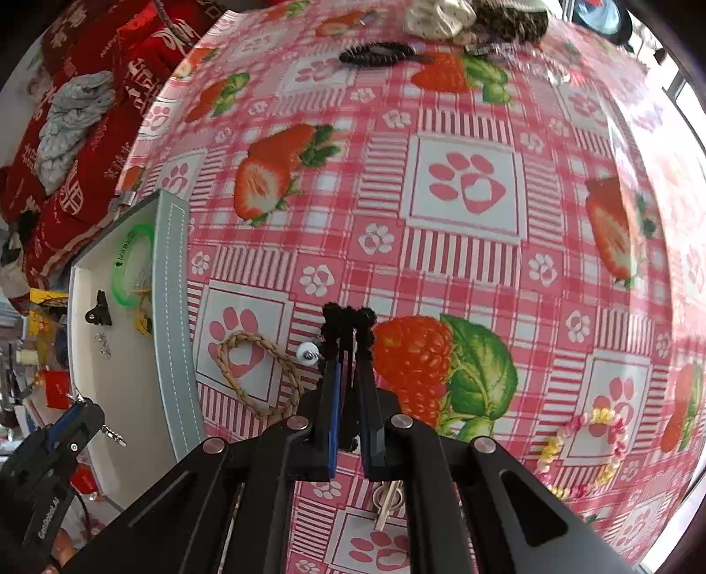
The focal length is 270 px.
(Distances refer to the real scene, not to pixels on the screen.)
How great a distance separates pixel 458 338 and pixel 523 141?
0.142 metres

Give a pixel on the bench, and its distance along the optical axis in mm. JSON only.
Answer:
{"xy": [463, 247], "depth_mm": 136}

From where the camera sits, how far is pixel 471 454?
6.0 cm

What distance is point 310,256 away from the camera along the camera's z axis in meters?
0.157

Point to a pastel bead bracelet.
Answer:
[583,446]

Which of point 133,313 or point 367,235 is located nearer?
point 367,235

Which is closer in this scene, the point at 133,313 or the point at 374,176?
the point at 374,176

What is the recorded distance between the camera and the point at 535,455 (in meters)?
0.109

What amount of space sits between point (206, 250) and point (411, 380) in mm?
165

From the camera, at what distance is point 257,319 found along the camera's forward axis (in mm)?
161

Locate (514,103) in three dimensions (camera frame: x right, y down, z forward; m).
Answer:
(0.128, -0.152, 0.135)

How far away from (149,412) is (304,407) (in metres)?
0.186

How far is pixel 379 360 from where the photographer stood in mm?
139

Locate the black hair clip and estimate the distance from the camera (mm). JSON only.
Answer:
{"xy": [346, 319], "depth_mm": 125}

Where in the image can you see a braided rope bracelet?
[256, 375]

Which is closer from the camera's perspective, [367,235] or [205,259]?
[367,235]

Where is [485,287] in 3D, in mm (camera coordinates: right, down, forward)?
(73, -7, 130)

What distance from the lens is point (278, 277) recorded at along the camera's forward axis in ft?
0.526

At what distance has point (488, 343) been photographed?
12.6 cm

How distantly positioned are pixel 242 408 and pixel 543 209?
22.6 centimetres

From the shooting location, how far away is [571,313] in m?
0.114
